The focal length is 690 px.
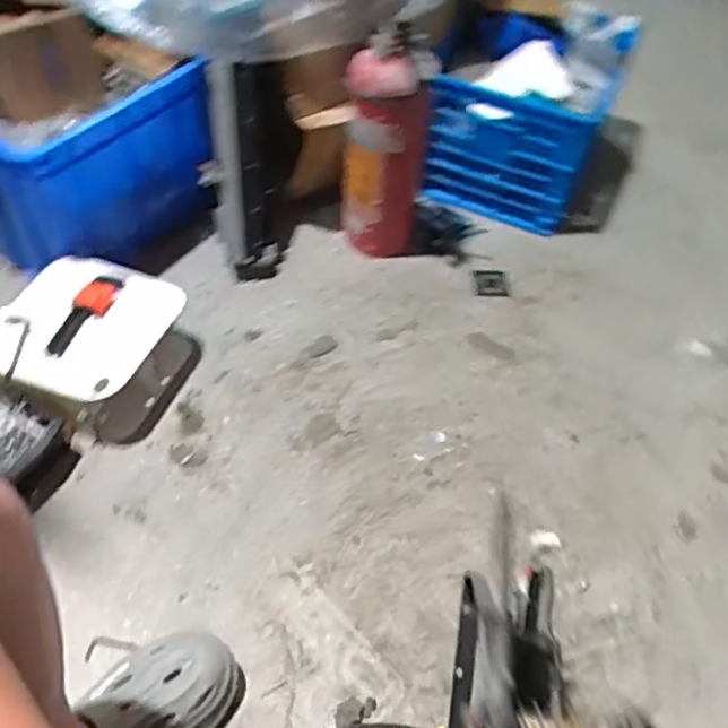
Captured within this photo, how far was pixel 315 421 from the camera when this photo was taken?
1.081 metres

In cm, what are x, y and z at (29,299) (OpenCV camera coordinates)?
(-51.0, -9.9, 104.9)

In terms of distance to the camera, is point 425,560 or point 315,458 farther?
point 315,458

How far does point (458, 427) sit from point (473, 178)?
0.554 metres

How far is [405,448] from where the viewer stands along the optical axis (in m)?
1.058

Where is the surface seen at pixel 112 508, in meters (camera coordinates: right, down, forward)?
(-0.350, 0.201, 0.958)

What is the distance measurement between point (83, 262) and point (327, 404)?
1.483 ft

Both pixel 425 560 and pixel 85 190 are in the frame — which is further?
pixel 85 190

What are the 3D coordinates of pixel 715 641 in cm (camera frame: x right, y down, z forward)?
(45.5, 36.0, 89.2)

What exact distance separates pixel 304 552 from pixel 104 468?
32.1cm

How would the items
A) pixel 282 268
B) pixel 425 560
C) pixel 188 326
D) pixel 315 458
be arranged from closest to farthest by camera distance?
pixel 425 560, pixel 315 458, pixel 188 326, pixel 282 268

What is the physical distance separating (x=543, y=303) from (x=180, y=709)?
89.6 centimetres

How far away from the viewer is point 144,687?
0.739m

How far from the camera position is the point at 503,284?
1298 mm

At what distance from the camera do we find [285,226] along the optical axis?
54.08 inches

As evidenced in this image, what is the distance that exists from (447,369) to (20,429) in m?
0.666

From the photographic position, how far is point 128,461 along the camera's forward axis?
1.015 metres

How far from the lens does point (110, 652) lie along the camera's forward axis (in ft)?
2.732

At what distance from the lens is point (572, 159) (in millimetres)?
1338

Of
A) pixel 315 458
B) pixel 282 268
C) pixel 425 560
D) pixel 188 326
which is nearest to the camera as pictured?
pixel 425 560

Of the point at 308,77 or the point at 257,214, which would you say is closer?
the point at 308,77

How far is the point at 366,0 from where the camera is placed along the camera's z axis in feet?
3.824

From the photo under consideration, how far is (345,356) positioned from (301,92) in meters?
0.470
